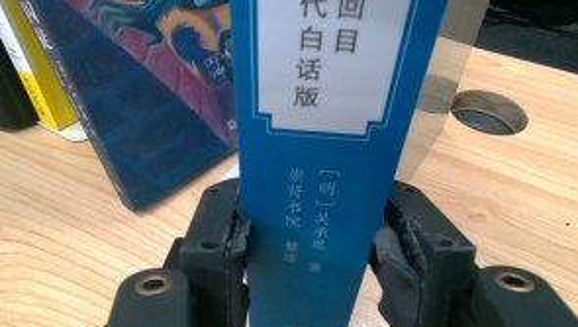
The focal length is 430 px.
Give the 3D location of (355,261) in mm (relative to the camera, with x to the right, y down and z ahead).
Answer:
(14, 20, 88)

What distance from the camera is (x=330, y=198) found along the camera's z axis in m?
0.078

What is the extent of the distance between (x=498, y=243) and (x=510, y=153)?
0.240 ft

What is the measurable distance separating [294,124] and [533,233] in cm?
19.1

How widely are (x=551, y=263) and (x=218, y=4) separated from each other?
20.5 cm

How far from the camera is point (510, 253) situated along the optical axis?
7.99 inches

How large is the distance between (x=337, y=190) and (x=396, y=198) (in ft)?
0.068

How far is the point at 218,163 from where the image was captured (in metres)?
0.238

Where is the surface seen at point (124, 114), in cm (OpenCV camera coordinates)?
(-7.4, -2.2, 19.0)

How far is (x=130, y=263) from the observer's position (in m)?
0.189

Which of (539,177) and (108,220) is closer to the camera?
(108,220)

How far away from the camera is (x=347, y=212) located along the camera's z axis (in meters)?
0.080

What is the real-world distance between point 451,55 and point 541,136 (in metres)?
0.117

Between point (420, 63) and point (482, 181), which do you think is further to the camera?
point (482, 181)

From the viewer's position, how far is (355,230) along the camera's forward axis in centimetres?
8.3

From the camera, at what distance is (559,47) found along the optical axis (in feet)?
5.538

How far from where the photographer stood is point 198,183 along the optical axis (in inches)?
8.95

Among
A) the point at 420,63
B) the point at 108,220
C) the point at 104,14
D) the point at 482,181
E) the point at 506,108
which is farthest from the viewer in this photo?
the point at 506,108

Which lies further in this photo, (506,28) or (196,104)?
(506,28)

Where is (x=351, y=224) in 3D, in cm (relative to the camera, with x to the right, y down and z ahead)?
(1.2, 1.2, 8.2)

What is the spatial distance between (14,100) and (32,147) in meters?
0.028

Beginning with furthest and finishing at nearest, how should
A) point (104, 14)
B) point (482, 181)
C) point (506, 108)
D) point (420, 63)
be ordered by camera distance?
1. point (506, 108)
2. point (482, 181)
3. point (104, 14)
4. point (420, 63)

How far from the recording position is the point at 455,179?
0.782 feet
